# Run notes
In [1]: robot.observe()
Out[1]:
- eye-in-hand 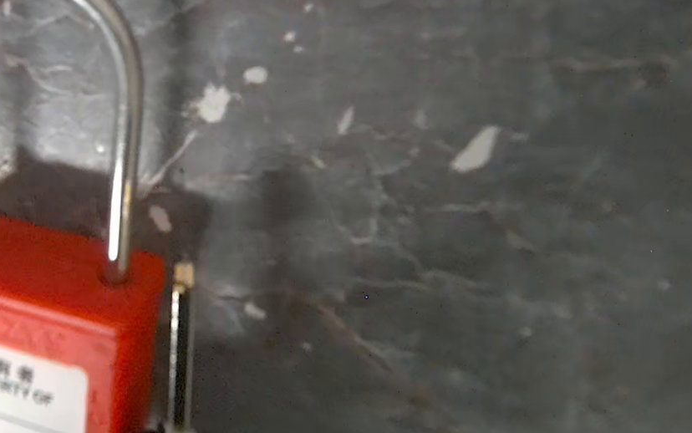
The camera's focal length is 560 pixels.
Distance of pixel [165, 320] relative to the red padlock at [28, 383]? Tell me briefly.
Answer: ~24 millimetres
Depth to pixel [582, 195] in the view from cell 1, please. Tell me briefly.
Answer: 88 millimetres.
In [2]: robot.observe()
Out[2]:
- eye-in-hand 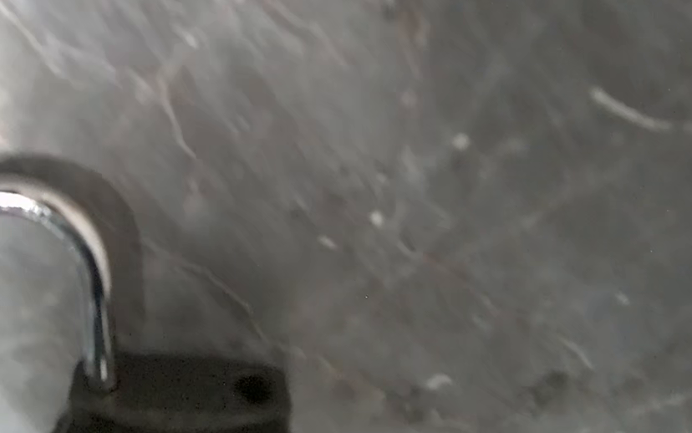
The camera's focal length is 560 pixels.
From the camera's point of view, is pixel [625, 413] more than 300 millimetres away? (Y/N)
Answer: N
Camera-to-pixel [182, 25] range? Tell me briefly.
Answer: The camera is 63 millimetres from pixel [182, 25].
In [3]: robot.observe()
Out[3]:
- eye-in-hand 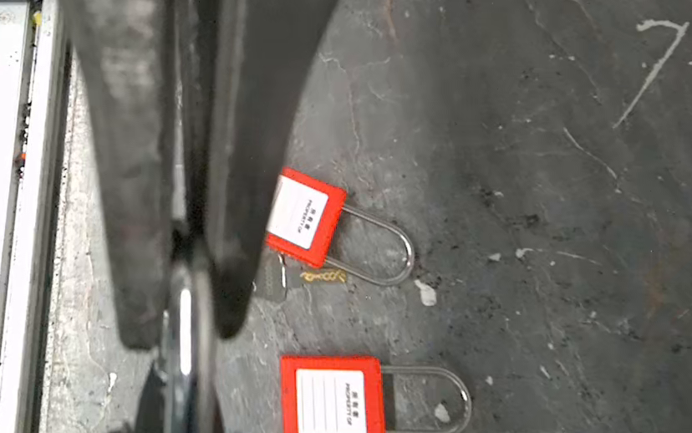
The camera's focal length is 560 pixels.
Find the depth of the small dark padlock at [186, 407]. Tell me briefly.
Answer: Estimated at 67 millimetres.
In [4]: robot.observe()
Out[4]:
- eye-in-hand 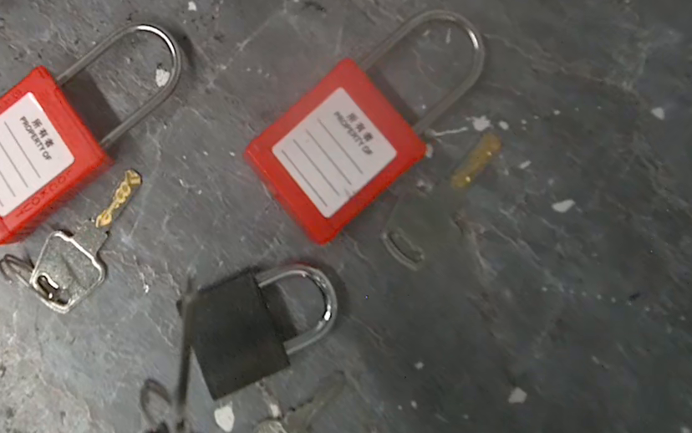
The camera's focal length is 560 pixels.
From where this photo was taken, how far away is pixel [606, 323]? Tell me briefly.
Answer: Depth: 228 millimetres.
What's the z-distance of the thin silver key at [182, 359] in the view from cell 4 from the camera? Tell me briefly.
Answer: Depth: 195 millimetres.
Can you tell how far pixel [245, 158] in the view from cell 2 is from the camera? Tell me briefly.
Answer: It's about 75 millimetres away.
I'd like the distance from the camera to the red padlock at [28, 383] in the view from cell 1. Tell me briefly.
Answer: I'd estimate 76 millimetres.
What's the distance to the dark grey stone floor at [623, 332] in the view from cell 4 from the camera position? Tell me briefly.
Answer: About 229 millimetres from the camera.
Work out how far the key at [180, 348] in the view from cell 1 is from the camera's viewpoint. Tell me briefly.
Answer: Roughly 95 millimetres.
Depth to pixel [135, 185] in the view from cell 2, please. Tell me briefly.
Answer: Somewhere near 72 millimetres.
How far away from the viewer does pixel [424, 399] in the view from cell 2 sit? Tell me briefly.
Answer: It's roughly 107 millimetres from the lens.
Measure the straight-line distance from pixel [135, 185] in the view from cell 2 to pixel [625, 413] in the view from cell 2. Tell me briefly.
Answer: Approximately 94 millimetres.
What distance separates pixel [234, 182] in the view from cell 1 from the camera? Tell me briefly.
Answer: Close to 86 millimetres.
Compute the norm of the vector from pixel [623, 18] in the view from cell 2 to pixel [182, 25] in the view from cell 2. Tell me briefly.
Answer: It's about 55 millimetres.
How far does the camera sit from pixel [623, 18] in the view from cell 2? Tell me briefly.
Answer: Close to 81 millimetres.
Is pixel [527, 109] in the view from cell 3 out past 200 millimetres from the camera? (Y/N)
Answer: Y
